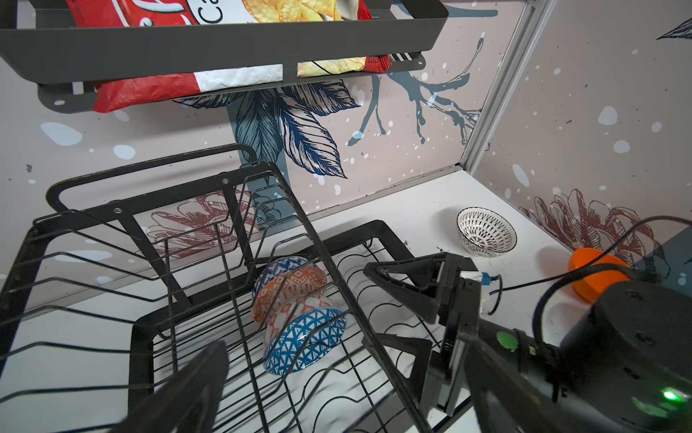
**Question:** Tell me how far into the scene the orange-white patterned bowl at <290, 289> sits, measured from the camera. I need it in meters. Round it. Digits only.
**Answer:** 0.33

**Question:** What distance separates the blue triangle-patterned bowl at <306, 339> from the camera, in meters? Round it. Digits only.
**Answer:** 0.30

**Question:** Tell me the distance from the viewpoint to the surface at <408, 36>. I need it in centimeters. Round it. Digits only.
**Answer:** 28

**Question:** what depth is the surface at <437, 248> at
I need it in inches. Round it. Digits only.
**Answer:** 21

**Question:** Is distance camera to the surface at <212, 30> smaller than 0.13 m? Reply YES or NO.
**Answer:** NO.

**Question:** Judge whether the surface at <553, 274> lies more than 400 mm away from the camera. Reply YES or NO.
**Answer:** YES.

